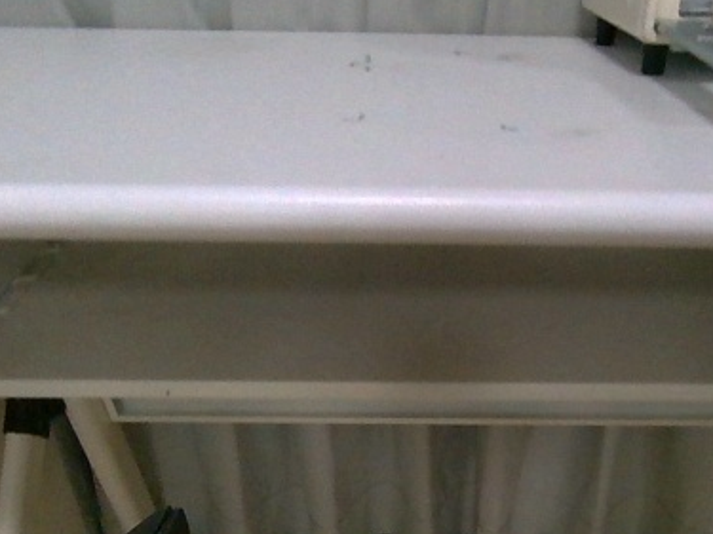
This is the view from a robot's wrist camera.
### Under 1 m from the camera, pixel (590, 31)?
Yes.

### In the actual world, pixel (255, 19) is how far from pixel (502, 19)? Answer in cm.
23.0 cm.

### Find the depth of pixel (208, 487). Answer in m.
0.871 m.

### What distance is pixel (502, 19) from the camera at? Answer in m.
0.726 m.

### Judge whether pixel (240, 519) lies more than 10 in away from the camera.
Yes.

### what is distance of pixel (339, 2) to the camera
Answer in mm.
733 mm.

